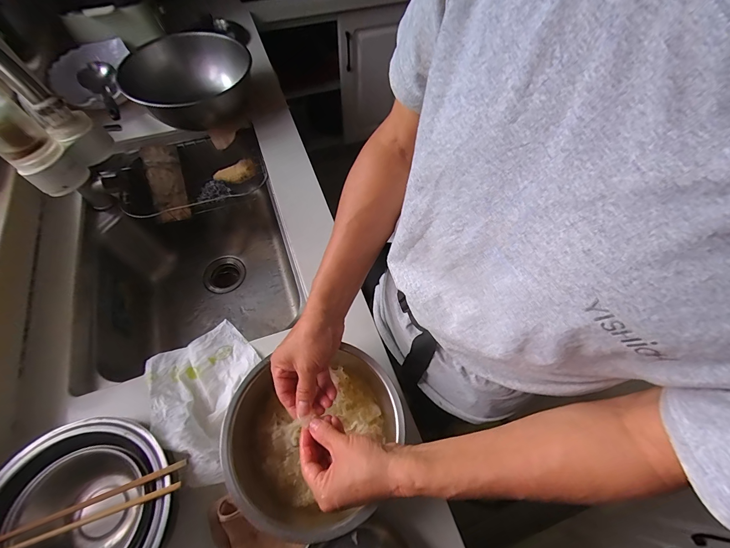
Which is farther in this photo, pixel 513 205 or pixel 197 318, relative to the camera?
pixel 197 318

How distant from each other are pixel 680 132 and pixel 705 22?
0.126 feet

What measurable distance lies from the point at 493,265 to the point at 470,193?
5.8cm

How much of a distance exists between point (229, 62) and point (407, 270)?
77.9 centimetres

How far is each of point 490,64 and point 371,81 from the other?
1646mm

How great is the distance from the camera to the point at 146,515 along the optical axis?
38.0cm

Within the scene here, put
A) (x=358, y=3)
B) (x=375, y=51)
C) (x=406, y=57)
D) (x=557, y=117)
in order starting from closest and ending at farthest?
(x=557, y=117)
(x=406, y=57)
(x=358, y=3)
(x=375, y=51)

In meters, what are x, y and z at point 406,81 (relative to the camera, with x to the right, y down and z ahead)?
(0.037, -0.173, 0.287)

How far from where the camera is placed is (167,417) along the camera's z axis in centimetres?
44.5

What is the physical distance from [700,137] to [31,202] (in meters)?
0.964

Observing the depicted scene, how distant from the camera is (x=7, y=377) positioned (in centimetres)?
48.6

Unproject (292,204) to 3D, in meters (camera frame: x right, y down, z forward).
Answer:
(-0.159, -0.153, 0.707)

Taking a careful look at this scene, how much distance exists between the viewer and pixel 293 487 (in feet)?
1.365

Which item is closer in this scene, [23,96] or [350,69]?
[23,96]

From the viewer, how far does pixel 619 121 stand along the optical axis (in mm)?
150

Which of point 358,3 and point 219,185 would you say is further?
point 358,3

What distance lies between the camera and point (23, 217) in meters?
0.622

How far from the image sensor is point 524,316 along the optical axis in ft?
0.779

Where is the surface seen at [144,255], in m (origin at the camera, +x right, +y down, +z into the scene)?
(-0.533, -0.045, 0.774)

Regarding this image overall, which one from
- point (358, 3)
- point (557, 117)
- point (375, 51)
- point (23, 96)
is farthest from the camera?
point (375, 51)

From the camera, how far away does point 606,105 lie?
15.2cm

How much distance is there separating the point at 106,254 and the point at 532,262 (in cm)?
81.2

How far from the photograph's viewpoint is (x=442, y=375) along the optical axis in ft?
1.340
